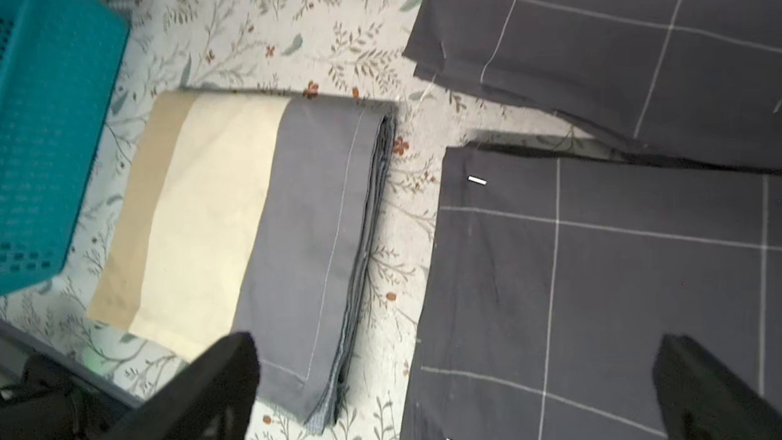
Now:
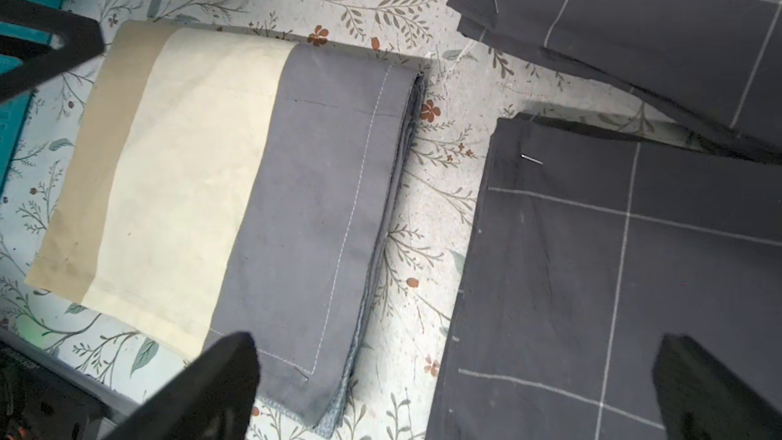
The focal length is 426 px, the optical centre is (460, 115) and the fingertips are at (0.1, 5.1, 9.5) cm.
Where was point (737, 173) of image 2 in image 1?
[640, 179]
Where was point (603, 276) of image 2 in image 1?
[539, 278]
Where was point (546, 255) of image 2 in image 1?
[491, 262]
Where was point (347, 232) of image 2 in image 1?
[332, 254]
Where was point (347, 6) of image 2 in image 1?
[332, 63]
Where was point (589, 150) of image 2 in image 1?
[521, 168]
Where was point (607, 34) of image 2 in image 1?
[532, 68]
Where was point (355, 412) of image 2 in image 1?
[348, 415]
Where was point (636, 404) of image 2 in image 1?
[573, 391]
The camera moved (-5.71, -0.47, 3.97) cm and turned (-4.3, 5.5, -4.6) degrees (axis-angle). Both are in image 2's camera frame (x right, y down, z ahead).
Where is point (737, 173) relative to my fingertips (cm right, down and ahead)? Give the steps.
Same point in image 1: (640, 179)
Lens distortion: small
Corrected for the turn = (640, 179) rotated by (4.3, -5.5, 4.6) degrees = (588, 157)
Parallax in x = 588 − 737 = -149 px
Pixels from centre = 588 − 460 = 128 px
Depth = (focal length × move right − pixels from centre × move ahead) / parallax = (426 × (-5.71) − 128 × 3.97) / (-149) = (-2432.46 − 508.16) / (-149) = -2940.62 / (-149) = 19.7 cm
Right of the camera ≈ 12.9 cm
Down from the camera ≈ 2.5 cm
Offset = (right, down, depth) − fingertips = (12.9, 2.5, 19.7) − (0.1, 5.1, 9.5) = (12.8, -2.6, 10.2) cm
Between the fingers? no
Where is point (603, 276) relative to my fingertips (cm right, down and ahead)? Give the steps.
Same point in image 1: (539, 278)
Lens distortion: small
Corrected for the turn = (539, 278) rotated by (4.3, -5.5, 4.6) degrees = (484, 245)
Parallax in x = 484 − 603 = -119 px
Pixels from centre = 484 − 460 = 24 px
Depth = (focal length × move right − pixels from centre × move ahead) / parallax = (426 × (-5.71) − 24 × 3.97) / (-119) = (-2432.46 − 95.28) / (-119) = -2527.74 / (-119) = 21.2 cm
Right of the camera ≈ 7.2 cm
Down from the camera ≈ 7.5 cm
Offset = (right, down, depth) − fingertips = (7.2, 7.5, 21.2) − (0.1, 5.1, 9.5) = (7.1, 2.4, 11.7) cm
Between the fingers? no
